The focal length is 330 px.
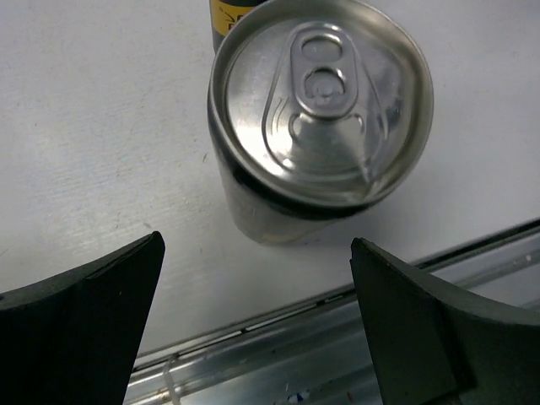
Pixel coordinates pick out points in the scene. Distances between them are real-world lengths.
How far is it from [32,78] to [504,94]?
1.106 ft

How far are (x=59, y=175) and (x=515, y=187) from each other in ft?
1.021

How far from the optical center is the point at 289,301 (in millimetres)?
210

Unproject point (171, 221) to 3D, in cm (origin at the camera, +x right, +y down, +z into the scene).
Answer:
(-6.3, 1.1, 21.4)

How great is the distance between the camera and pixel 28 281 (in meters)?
0.204

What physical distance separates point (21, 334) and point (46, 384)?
0.055 ft

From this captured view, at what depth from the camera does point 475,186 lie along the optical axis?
0.228 meters

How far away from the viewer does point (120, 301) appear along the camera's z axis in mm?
108

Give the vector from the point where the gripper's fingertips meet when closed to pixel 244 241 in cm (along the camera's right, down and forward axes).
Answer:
(-1.0, 0.6, 6.5)

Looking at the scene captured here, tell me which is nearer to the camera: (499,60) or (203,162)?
(203,162)

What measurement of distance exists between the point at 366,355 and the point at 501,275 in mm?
106

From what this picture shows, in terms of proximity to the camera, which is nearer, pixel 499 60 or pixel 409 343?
pixel 409 343

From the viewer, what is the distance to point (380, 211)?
8.73 inches

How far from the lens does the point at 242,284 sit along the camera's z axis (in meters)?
0.210

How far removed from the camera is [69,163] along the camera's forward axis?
21.8 cm

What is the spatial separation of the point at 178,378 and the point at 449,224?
201 mm

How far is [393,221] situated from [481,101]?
113mm

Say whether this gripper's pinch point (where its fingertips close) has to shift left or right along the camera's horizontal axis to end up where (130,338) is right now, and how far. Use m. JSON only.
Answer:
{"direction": "left", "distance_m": 0.043}

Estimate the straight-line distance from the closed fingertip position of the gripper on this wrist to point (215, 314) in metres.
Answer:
0.081

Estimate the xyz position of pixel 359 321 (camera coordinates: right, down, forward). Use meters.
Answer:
(0.058, 0.074, 0.208)

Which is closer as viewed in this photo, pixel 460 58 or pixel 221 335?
pixel 221 335

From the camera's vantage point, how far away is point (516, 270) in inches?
8.62

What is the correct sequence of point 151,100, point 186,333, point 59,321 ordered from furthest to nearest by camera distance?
1. point 151,100
2. point 186,333
3. point 59,321

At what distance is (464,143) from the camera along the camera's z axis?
0.232 meters

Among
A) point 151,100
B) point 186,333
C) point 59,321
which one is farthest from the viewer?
point 151,100

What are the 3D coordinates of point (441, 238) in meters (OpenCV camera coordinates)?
(0.116, 0.023, 0.221)

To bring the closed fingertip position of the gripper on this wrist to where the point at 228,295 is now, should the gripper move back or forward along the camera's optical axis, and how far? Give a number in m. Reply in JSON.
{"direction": "forward", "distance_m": 0.059}
